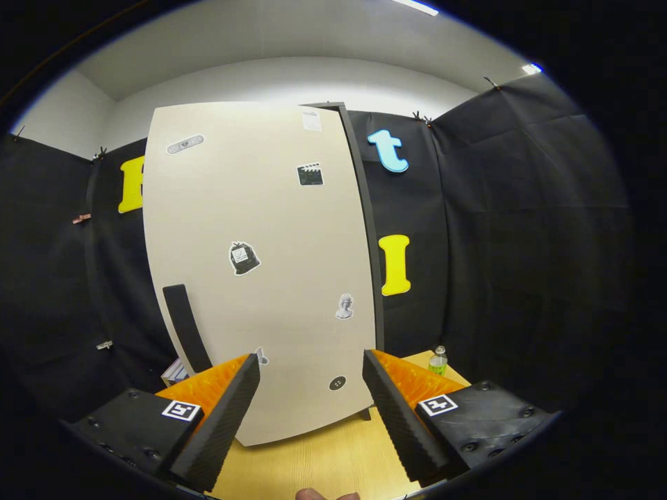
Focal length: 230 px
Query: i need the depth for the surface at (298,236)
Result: 32.5 centimeters
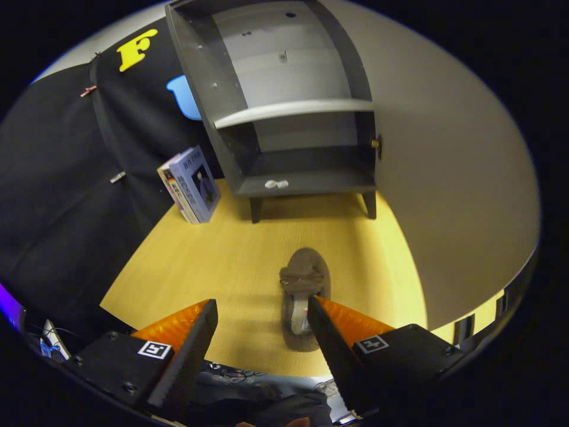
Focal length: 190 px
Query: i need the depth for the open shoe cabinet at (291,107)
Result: 33.3 centimeters
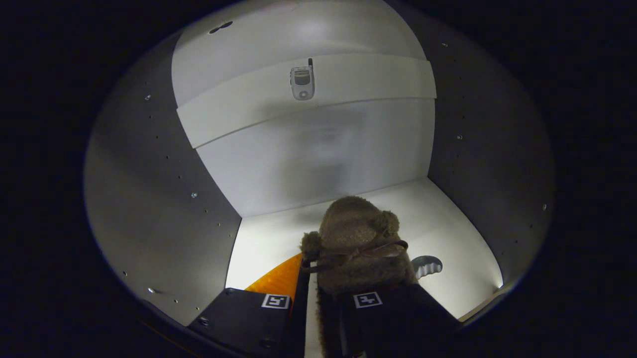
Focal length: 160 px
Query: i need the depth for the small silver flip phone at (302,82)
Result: 13.8 centimeters
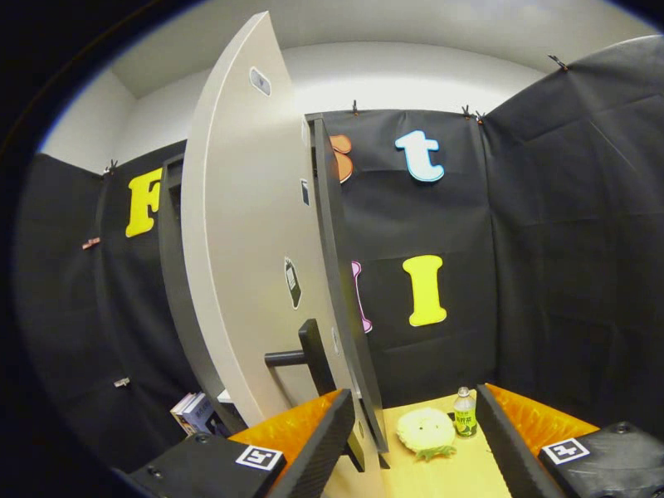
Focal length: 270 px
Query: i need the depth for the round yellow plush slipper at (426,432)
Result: 50.7 centimeters
